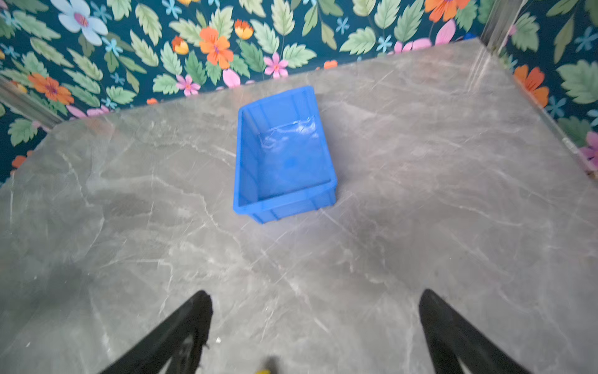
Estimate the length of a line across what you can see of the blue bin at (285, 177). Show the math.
Actual size ≈ 19.7 cm
Opposite edges: (260, 99), (290, 215)
Size in pixels = √((290 - 260)² + (215 - 99)²) = 120 px
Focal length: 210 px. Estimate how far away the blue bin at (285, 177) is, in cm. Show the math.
Depth = focal length × actual size / size in pixels = 210 × 19.7 / 120 = 34.5 cm
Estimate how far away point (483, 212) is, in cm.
25.3
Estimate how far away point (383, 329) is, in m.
0.216
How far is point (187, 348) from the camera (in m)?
0.081
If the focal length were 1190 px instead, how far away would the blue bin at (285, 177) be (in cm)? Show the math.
Depth = focal length × actual size / size in pixels = 1190 × 19.7 / 120 = 195.4 cm
